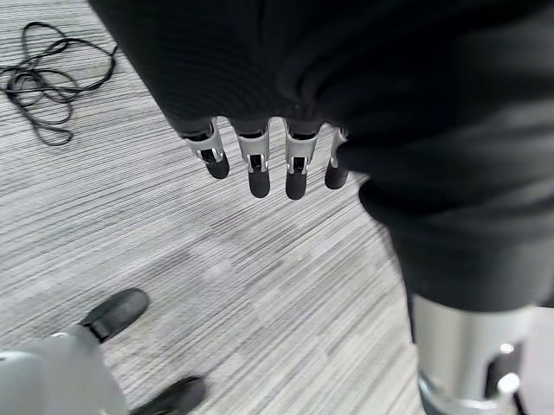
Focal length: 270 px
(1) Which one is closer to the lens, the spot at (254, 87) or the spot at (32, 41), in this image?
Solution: spot at (254, 87)
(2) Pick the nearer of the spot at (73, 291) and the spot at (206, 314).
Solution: spot at (73, 291)
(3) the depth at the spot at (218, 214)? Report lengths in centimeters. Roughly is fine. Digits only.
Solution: 65
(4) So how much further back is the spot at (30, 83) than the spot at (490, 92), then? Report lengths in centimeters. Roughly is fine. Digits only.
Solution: 46
